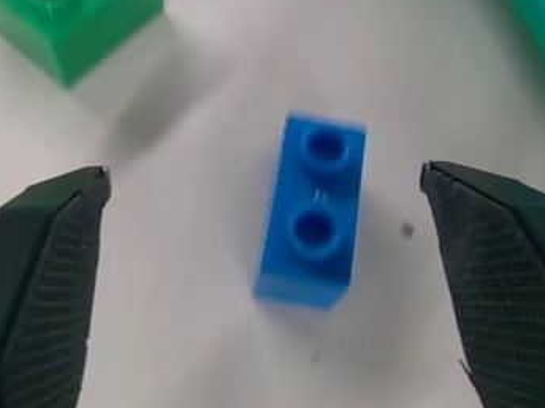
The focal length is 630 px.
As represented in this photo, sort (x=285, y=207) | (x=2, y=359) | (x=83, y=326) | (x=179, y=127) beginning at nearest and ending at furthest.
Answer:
(x=2, y=359) < (x=83, y=326) < (x=285, y=207) < (x=179, y=127)

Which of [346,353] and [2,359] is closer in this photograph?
[2,359]

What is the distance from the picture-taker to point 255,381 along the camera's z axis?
12.8cm

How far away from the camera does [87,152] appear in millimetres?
140

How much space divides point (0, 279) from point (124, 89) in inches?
3.42

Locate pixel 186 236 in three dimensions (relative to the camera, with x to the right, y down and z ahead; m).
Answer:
(-0.019, 0.007, 0.137)

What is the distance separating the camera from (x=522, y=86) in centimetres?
15.6

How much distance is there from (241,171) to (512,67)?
0.242 feet

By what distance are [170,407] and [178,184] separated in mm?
47

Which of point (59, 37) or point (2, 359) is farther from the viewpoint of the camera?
point (59, 37)

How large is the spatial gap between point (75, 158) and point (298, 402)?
2.77 inches

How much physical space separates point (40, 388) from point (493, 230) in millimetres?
59

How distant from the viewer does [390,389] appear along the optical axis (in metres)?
0.130

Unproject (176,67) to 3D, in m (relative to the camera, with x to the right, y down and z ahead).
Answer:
(-0.023, -0.033, 0.150)

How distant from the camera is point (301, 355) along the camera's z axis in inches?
5.15

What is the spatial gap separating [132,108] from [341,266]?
0.065 meters

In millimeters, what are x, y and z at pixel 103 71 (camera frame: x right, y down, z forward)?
(-40, -32, 146)

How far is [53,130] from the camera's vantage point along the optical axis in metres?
0.141

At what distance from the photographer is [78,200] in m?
0.086

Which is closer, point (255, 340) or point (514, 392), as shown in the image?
point (514, 392)

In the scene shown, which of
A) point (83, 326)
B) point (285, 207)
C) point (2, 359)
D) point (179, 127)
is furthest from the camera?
point (179, 127)

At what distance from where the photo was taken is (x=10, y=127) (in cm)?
14.0

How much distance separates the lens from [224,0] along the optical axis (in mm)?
157
